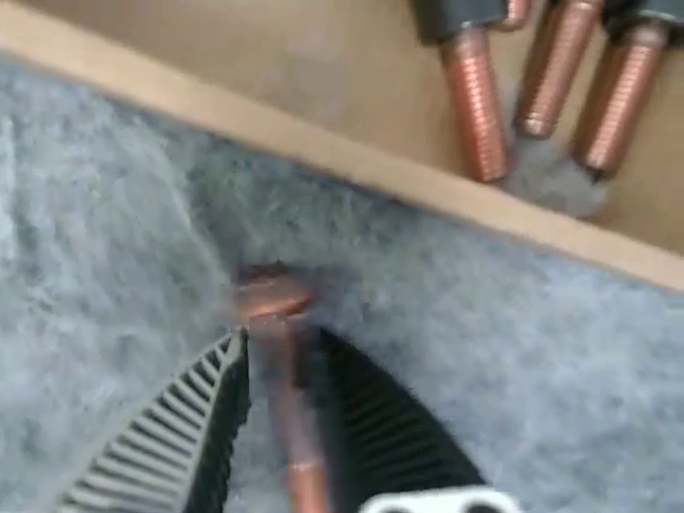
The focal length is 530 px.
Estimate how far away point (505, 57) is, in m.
0.129
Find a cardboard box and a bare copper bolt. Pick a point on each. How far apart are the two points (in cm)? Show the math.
Cardboard box: at (325, 83), depth ~ 12.3 cm
Bare copper bolt: at (564, 32), depth ~ 12.3 cm
Difference across the image ~ 5.6 cm
Depth difference = 12.3 - 12.3 = 0.0 cm
Total distance = sqrt(difference across the image**2 + depth difference**2) = sqrt(5.6**2 + 0.0**2) = 5.6 cm
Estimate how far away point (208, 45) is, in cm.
11.9
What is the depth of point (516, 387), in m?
0.145
